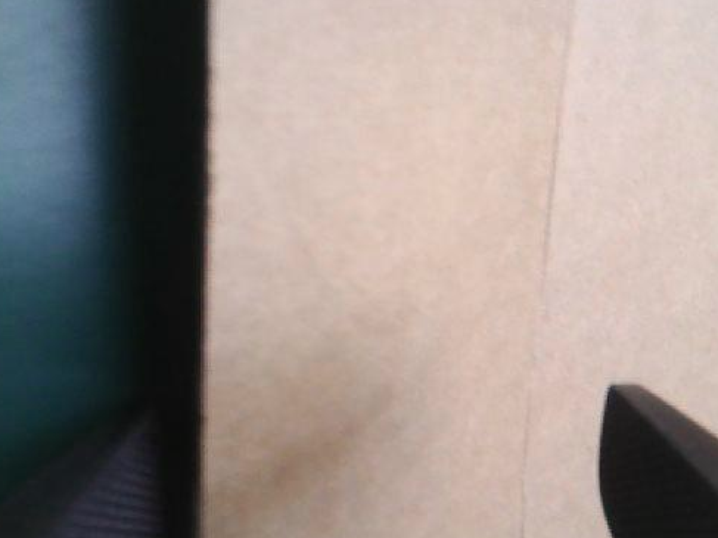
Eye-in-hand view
- what depth is the point at x=99, y=245 at
[centimetres]
- around 11.4 centimeters
- camera-to-point at x=590, y=484 minus camera-to-point at x=143, y=266 in centimetres?
- around 8.7 centimeters
- Tell me the distance from the camera to the point at x=47, y=202. [centimetres]
- around 10.8 centimeters
- Looking at this photo, what's the depth of the point at x=2, y=379 in centimetres?
- around 11.1 centimeters
- Give me the range from the camera to the point at x=78, y=297. [centimetres]
- around 11.4 centimeters
- what is distance of the point at x=182, y=503 to the camera
[centimetres]
- around 12.7 centimeters
- What distance is there between the point at x=590, y=484 and the point at x=182, y=503 in centimetres?
- around 12.5 centimeters
- How far do you reckon the point at x=99, y=245 is from the point at x=47, y=202 in centimetres?
- around 1.0 centimeters
